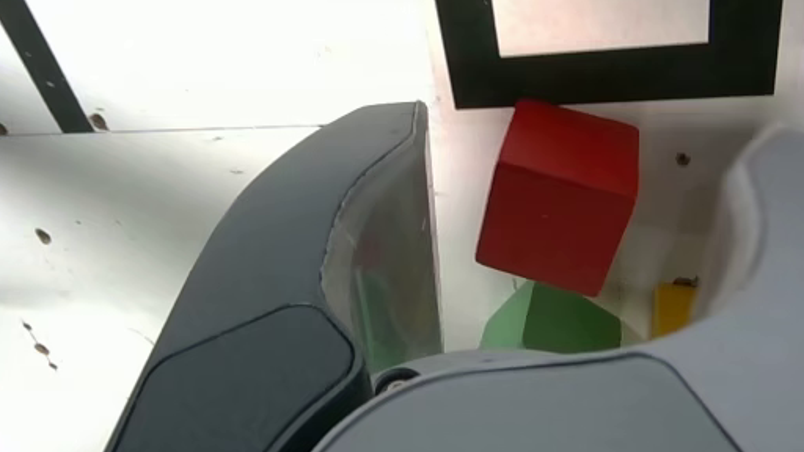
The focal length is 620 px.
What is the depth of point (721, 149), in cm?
19.2
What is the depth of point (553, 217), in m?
0.17
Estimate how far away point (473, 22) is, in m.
0.19
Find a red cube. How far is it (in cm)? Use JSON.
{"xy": [562, 192], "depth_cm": 16.9}
